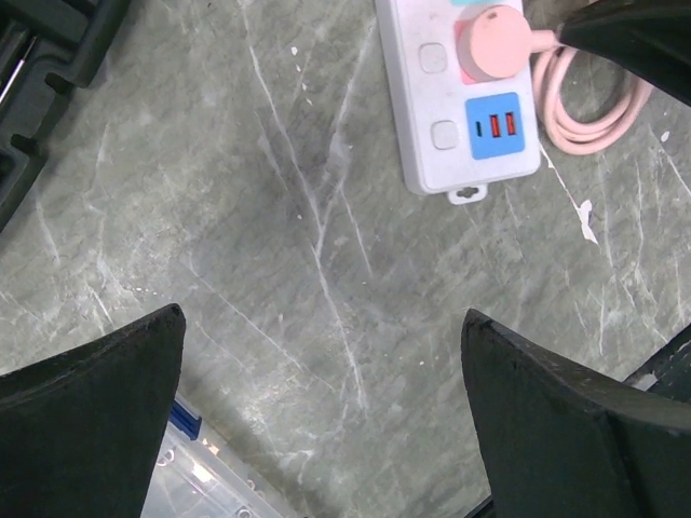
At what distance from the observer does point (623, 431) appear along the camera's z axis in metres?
0.063

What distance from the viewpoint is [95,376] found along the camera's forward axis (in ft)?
0.307

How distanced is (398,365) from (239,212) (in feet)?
0.466

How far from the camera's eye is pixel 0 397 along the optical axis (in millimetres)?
74

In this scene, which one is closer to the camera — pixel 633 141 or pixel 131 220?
pixel 131 220

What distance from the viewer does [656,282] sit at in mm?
343

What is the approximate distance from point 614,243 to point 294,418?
9.96 inches

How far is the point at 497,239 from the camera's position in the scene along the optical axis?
0.311 metres

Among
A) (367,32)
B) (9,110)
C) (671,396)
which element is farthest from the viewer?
(671,396)

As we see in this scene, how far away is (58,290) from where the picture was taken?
257 mm

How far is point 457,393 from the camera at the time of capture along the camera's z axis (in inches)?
12.57

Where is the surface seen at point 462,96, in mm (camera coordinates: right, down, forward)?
(65, -90, 259)

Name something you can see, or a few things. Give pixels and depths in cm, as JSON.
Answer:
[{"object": "strip", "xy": [447, 103], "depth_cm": 25.9}]

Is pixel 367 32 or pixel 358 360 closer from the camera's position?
pixel 367 32

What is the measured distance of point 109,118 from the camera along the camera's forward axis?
0.252 m

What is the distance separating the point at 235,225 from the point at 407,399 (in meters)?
0.161

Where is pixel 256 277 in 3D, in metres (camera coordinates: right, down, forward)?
(-0.054, 0.011, 0.280)

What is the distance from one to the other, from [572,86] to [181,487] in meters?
0.345
